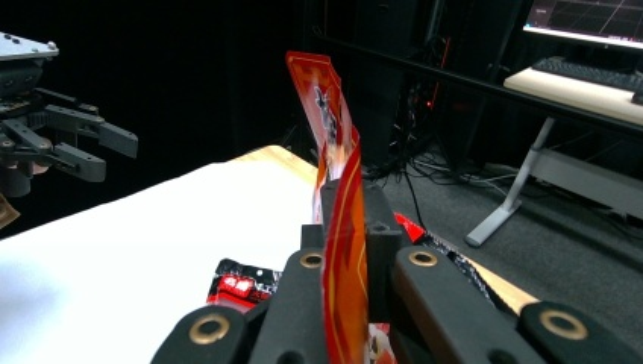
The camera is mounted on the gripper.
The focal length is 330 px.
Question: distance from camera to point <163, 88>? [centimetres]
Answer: Looks like 128 centimetres.

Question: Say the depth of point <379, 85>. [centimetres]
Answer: Roughly 165 centimetres from the viewpoint.

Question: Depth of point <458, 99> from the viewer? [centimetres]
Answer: Point <458, 99> sits about 181 centimetres away.

